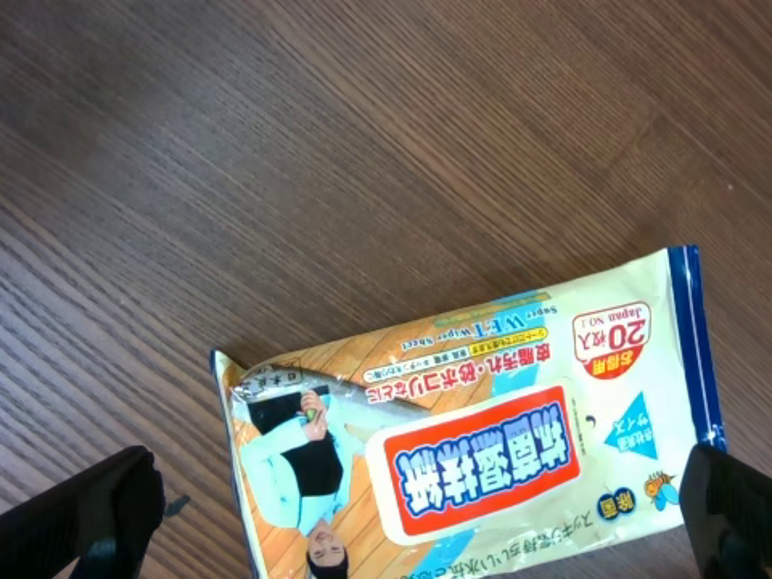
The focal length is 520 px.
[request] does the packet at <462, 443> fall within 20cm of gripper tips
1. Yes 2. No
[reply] 1.
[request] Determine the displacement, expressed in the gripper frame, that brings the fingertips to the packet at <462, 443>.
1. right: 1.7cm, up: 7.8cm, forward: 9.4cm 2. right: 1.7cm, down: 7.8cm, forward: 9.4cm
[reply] 2.
